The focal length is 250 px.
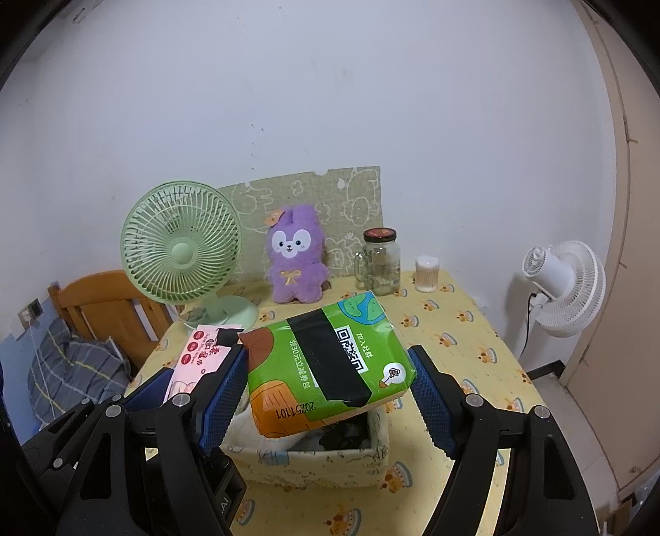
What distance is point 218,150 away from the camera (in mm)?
525

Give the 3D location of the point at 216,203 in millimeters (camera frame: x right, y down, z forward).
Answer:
(-180, -127, 368)

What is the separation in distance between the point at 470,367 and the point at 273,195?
55.5 centimetres

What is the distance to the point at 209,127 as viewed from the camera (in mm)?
495

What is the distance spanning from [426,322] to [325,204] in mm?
356

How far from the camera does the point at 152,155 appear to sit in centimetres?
51.1

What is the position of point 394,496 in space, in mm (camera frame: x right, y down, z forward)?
(71, 230, 193)

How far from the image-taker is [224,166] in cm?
54.5

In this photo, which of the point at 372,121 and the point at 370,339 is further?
the point at 372,121

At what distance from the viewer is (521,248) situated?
0.631m

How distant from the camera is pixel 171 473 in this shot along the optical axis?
40 millimetres

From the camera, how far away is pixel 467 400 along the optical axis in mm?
70

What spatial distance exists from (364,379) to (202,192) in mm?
375

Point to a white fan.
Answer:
(565, 284)

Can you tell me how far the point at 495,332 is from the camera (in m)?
0.395

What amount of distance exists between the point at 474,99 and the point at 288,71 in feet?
1.559

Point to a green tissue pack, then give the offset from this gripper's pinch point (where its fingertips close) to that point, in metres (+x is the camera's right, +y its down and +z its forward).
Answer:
[326,367], offset (-0.002, -0.001, -0.027)

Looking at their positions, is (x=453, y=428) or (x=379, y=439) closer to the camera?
(x=453, y=428)

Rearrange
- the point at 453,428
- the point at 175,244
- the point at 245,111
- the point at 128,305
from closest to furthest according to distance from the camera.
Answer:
the point at 453,428
the point at 175,244
the point at 245,111
the point at 128,305
